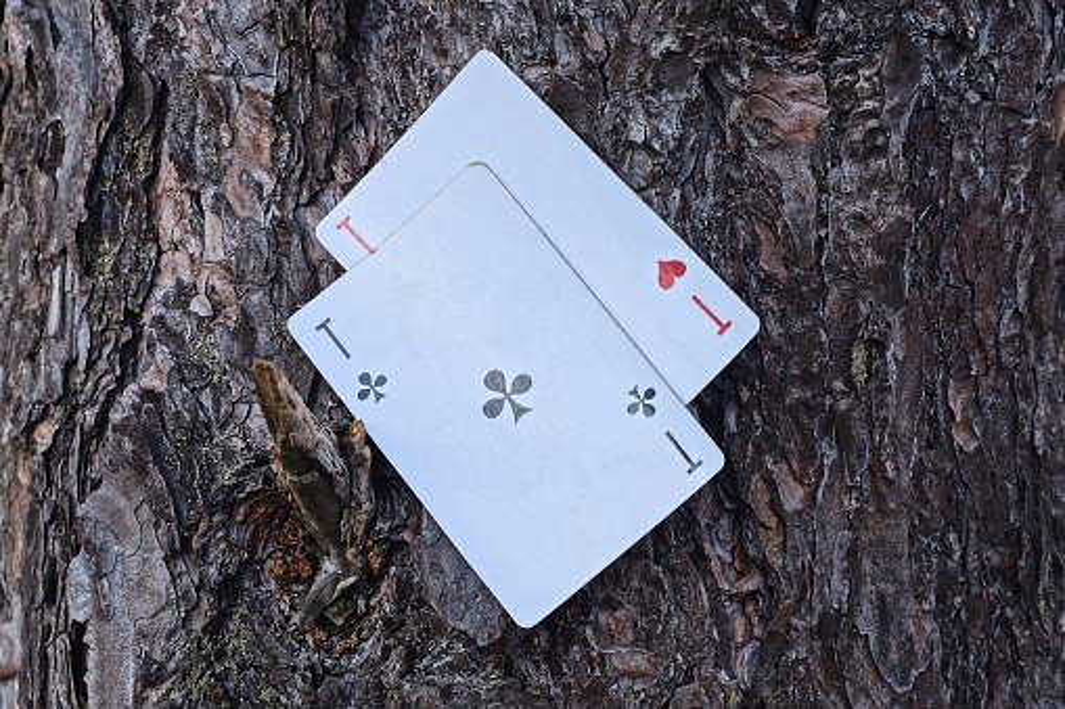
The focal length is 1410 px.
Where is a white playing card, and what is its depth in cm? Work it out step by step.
Pixel: (507, 396)
Endpoints: (386, 241), (620, 551)
Span in the image = √((620 - 386)² + (551 - 241)²) = 388 px
Real span ≈ 8.8 cm
Distance from the camera = focal length · real span / span in the image = 1410 · 8.8 / 388 = 32.0 cm
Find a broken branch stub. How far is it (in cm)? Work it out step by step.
Pixel: (321, 484)
Endpoints: (268, 362), (350, 586)
Span in the image = √((350 - 268)² + (586 - 362)²) = 239 px
Real span ≈ 5.2 cm
Distance from the camera = focal length · real span / span in the image = 1410 · 5.2 / 239 = 30.7 cm
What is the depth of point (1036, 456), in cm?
31.7
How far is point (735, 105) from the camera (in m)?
0.31
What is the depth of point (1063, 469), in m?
0.32
